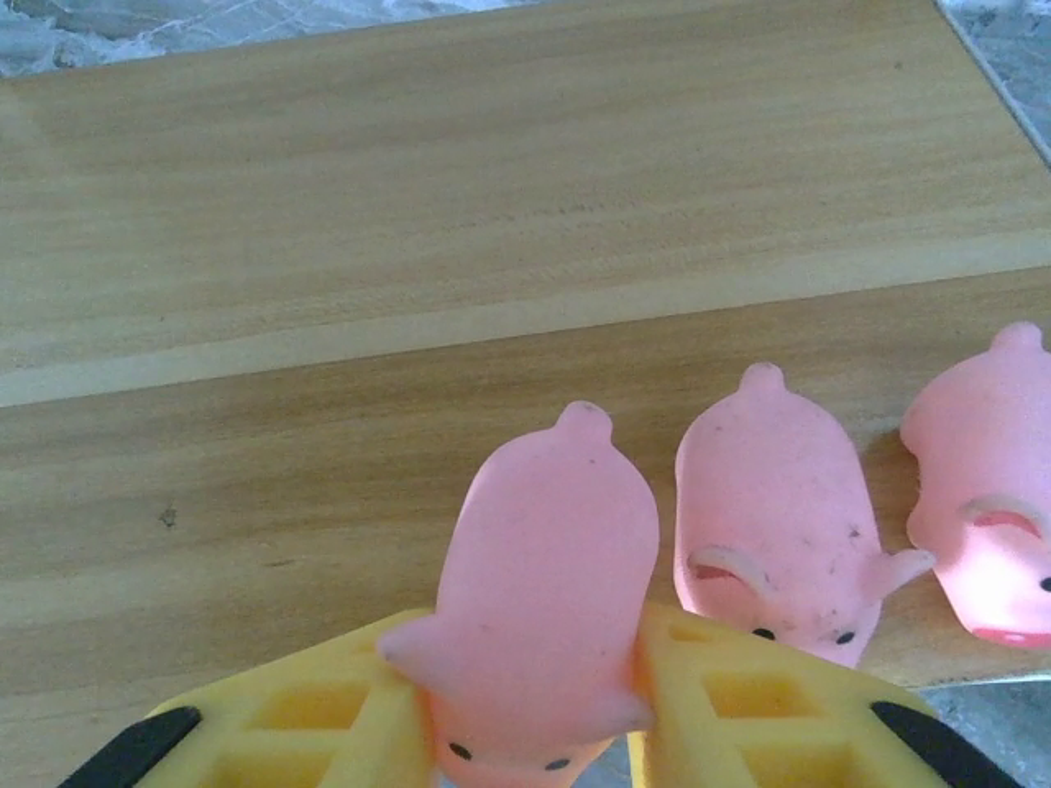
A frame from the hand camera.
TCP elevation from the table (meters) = 0.020
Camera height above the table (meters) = 0.119
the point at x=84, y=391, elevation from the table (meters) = 0.000
